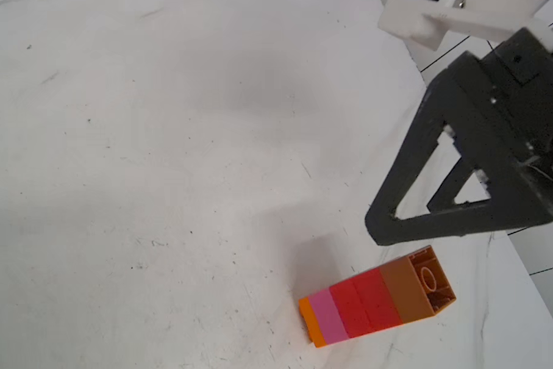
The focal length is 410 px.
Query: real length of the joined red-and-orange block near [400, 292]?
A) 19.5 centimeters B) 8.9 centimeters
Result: B) 8.9 centimeters
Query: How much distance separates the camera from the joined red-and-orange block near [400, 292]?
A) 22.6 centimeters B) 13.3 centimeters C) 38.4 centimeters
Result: A) 22.6 centimeters
